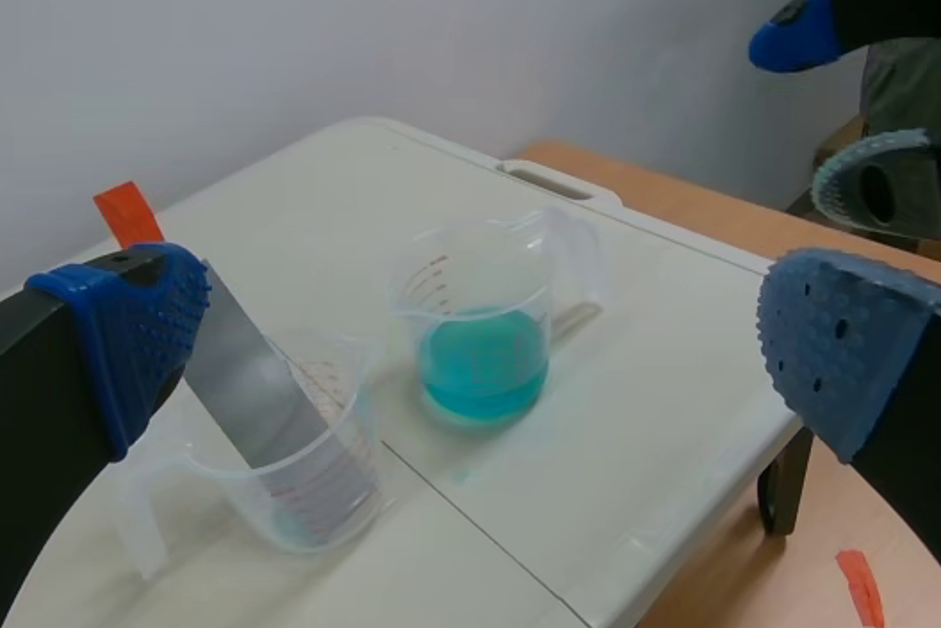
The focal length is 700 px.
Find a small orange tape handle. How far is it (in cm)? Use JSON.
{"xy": [122, 204], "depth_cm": 30.1}
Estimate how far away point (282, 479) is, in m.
0.329
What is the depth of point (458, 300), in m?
0.436
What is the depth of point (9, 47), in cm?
63.2
